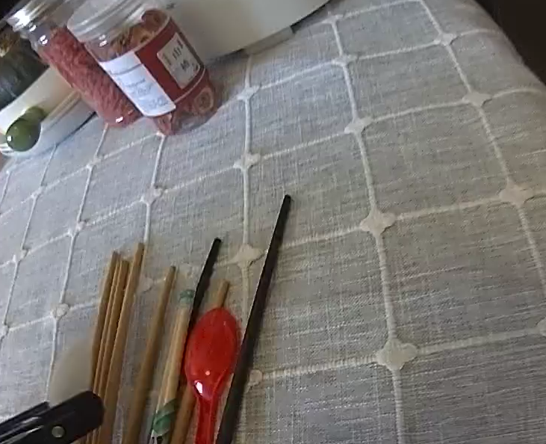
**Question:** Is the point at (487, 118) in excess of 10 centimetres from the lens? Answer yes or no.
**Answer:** yes

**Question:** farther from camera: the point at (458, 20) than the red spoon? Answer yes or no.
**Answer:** yes

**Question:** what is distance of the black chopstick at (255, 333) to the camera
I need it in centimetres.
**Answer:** around 21.5 centimetres

